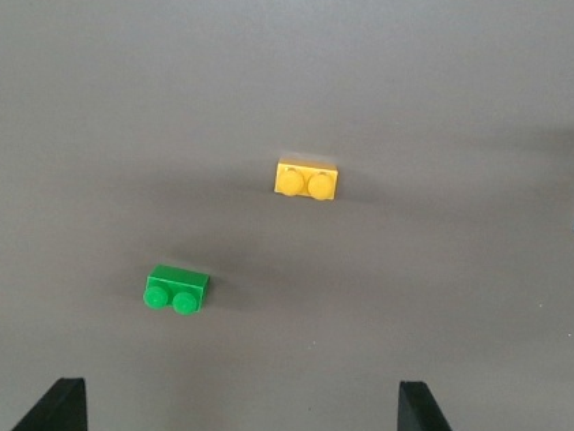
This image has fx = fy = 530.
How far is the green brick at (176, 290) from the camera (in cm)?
58.4
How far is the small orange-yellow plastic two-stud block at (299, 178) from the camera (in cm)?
54.8
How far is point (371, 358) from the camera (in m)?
0.647
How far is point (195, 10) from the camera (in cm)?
54.7
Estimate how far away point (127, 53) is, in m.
0.561
